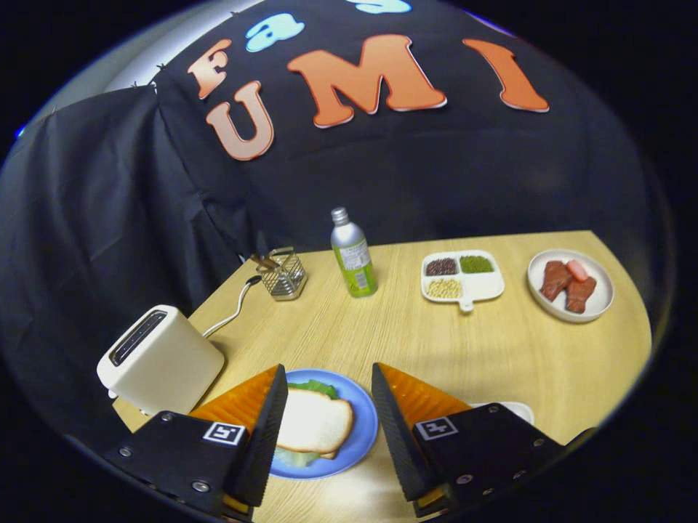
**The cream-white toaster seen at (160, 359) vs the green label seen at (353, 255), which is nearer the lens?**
The cream-white toaster

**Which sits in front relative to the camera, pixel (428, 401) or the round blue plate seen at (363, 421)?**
Pixel (428, 401)

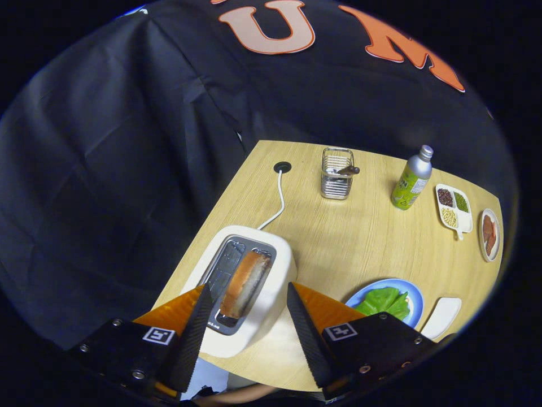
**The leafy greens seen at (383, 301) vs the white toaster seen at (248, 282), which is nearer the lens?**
The white toaster

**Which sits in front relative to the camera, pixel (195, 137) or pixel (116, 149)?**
Pixel (116, 149)

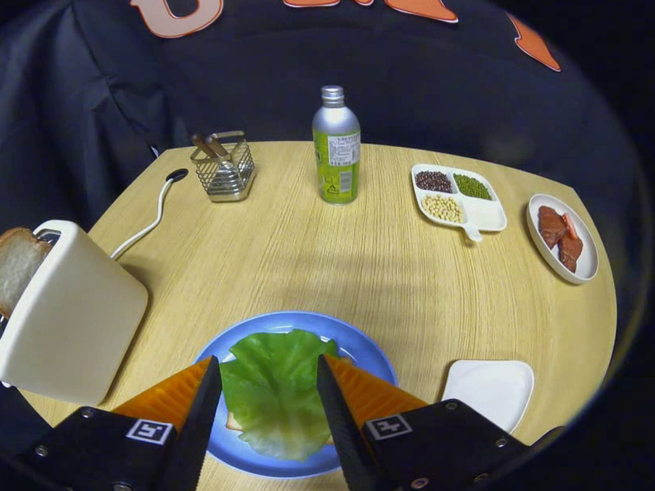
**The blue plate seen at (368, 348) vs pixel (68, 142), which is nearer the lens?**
The blue plate seen at (368, 348)

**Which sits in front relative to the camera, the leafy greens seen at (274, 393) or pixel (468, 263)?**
The leafy greens seen at (274, 393)

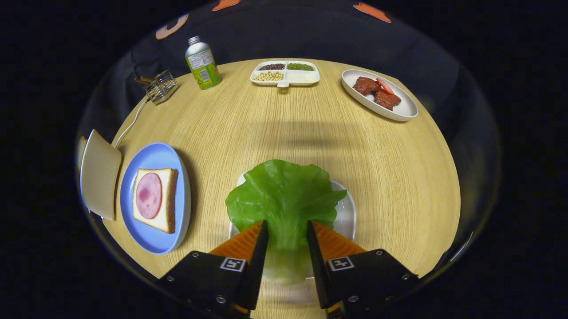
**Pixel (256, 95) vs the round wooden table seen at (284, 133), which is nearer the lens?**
The round wooden table seen at (284, 133)

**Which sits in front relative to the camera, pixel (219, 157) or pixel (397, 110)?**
Pixel (219, 157)

